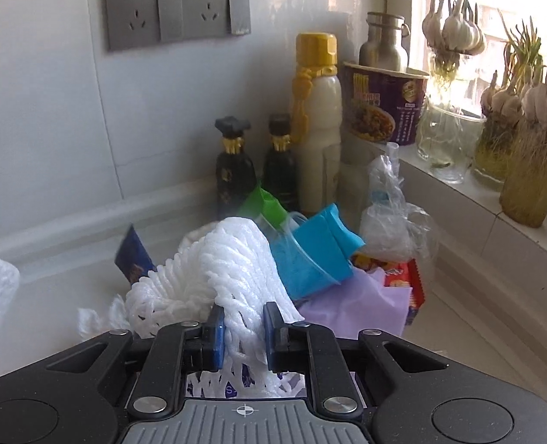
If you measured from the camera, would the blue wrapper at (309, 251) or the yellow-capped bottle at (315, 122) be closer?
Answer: The blue wrapper.
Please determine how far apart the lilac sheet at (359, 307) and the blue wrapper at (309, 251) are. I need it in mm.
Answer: 56 millimetres.
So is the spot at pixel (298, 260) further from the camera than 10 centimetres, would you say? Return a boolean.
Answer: True
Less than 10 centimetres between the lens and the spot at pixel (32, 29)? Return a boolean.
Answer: False
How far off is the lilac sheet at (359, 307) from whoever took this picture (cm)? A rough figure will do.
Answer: 22 centimetres.
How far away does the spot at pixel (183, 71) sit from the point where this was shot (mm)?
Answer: 340 millimetres.
